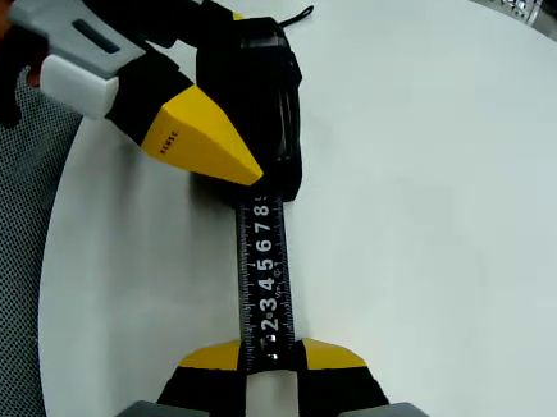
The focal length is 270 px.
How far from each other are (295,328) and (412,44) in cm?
29.9

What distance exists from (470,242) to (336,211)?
9.1 cm

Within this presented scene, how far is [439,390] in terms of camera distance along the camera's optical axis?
104 mm

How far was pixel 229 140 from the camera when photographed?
10.1 centimetres

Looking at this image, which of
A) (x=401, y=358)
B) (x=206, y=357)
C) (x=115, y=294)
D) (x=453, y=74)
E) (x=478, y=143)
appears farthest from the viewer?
(x=453, y=74)

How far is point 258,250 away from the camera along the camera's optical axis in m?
0.126

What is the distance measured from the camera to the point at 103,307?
13.4 cm

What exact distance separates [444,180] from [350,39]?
177 mm

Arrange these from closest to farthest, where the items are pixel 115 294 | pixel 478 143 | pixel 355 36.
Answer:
1. pixel 115 294
2. pixel 478 143
3. pixel 355 36

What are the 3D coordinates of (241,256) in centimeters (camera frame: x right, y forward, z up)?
(-1.7, 12.5, -2.3)

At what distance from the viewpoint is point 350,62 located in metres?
0.214

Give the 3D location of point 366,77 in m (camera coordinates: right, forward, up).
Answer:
(0.076, 0.204, 0.113)

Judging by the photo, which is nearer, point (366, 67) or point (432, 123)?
point (432, 123)

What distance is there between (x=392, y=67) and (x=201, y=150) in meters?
0.207

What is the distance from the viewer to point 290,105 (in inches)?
4.43

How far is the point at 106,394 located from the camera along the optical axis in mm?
110

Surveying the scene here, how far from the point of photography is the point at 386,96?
7.60 inches

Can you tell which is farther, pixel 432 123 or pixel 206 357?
pixel 432 123

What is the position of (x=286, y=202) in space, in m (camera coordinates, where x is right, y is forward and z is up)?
(0.004, 0.157, 0.003)

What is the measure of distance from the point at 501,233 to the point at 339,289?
0.407 feet

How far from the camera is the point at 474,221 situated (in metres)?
0.144

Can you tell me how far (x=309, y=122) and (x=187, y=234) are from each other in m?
0.111

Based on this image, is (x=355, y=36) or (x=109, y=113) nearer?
(x=109, y=113)
